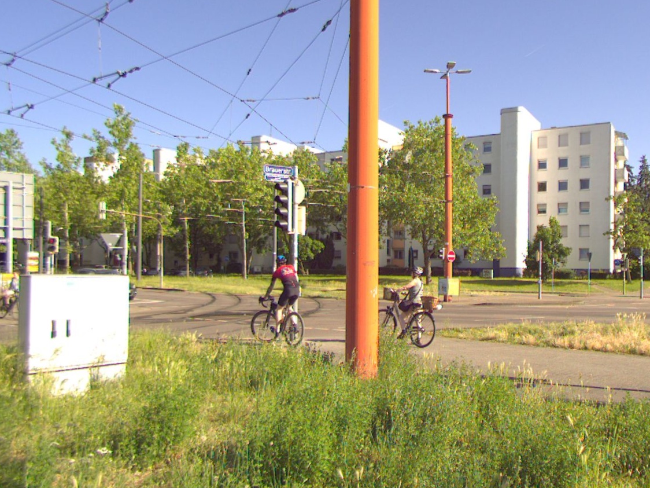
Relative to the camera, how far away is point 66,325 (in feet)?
23.5

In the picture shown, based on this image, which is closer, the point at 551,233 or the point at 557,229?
the point at 551,233

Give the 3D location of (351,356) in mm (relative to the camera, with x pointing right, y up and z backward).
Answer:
(372, -1428, -7530)

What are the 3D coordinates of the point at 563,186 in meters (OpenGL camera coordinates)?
(30.04, 6.99, -68.93)

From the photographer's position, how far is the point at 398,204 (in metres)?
51.1

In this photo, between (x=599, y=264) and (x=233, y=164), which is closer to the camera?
(x=233, y=164)

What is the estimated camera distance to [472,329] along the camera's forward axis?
13412mm

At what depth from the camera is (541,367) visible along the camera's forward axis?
851cm

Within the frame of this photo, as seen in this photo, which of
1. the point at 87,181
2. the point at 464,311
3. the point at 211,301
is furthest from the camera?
the point at 87,181

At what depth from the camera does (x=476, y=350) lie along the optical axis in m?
10.4

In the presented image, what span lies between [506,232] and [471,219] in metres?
13.9

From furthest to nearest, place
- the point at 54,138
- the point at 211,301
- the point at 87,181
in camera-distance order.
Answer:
1. the point at 54,138
2. the point at 87,181
3. the point at 211,301

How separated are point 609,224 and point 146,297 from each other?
1851 inches

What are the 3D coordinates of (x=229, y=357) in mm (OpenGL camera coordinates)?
(-1275, -1496, -7960)

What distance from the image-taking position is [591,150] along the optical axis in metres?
67.1

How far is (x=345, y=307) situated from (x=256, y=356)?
4.72ft

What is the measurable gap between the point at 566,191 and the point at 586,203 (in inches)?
109

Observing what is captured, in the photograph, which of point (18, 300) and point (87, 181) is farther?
point (87, 181)

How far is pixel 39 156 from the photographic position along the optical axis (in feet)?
176

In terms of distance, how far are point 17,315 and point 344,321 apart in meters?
3.83

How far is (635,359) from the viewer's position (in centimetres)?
905

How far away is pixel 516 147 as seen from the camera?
2698 inches

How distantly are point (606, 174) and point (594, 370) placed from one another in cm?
6617
